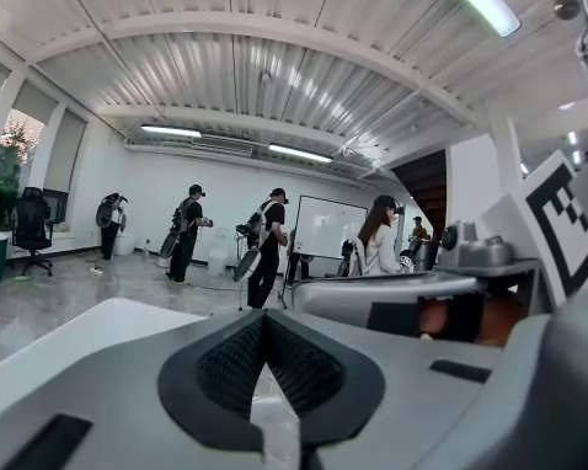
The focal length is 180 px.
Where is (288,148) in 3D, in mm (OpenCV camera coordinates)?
(-64, -1468, 2957)

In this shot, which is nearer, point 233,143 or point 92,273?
point 92,273

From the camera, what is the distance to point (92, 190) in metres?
2.318

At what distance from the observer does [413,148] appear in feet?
8.411

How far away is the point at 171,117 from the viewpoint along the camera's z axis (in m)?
2.236

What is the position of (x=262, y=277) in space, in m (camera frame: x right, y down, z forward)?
(-0.372, 0.521, 2.212)

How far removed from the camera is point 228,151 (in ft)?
11.407

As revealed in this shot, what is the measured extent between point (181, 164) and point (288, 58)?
335.4 cm

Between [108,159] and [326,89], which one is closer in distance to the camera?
[326,89]

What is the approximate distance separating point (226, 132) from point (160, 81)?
1589 mm

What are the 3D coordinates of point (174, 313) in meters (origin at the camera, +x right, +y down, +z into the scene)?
(-0.701, 0.488, 0.933)

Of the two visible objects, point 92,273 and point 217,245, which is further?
point 217,245

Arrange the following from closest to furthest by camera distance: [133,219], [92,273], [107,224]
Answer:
1. [92,273]
2. [107,224]
3. [133,219]

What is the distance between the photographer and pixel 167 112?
7.107 ft

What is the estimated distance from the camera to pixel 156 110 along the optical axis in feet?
6.428

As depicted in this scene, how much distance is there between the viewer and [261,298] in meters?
2.223

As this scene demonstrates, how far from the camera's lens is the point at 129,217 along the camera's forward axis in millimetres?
3286

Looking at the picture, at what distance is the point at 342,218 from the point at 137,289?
127.67 inches

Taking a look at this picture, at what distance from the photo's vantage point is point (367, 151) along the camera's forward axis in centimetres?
317.7

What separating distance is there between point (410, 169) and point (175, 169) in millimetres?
4975

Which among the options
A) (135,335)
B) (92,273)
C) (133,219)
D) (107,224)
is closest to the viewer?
(135,335)

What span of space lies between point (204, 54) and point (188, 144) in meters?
2.396

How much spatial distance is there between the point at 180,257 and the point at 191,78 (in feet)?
8.492
